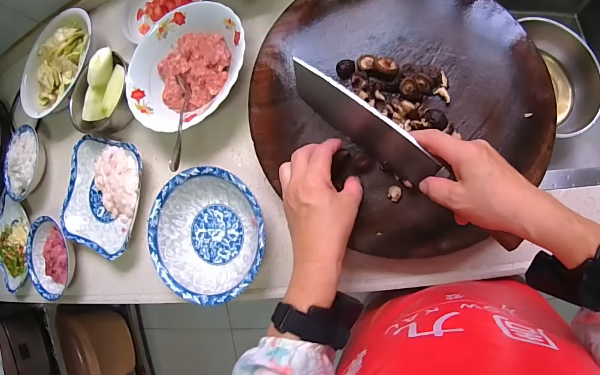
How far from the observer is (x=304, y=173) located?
359 millimetres

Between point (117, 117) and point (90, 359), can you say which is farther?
point (90, 359)

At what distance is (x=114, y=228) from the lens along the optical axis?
0.547 m

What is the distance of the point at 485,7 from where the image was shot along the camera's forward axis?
1.336 feet

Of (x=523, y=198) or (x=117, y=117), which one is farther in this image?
(x=117, y=117)

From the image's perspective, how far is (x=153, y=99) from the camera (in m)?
0.511

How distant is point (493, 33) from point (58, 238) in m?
0.767

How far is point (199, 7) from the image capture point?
488 mm

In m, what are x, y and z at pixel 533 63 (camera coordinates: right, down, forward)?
(0.290, -0.170, 0.382)

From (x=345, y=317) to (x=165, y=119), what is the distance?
14.14 inches

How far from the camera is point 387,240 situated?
417 millimetres

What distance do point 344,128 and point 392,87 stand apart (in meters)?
0.074

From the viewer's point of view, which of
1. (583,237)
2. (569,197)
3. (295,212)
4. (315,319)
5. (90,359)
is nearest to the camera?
(583,237)

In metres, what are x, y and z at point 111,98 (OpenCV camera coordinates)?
(-0.306, -0.150, 0.526)

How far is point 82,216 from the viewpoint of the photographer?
0.567 m

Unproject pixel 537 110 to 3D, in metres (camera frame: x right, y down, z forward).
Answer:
(0.284, -0.103, 0.373)

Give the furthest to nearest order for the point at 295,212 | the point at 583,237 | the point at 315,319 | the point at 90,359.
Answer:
1. the point at 90,359
2. the point at 295,212
3. the point at 315,319
4. the point at 583,237

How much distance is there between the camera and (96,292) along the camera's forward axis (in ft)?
1.868

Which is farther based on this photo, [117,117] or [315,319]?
[117,117]

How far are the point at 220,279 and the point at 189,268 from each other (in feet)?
0.163

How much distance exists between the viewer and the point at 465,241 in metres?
0.402

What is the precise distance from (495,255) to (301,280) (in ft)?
0.828

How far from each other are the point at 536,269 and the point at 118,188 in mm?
560
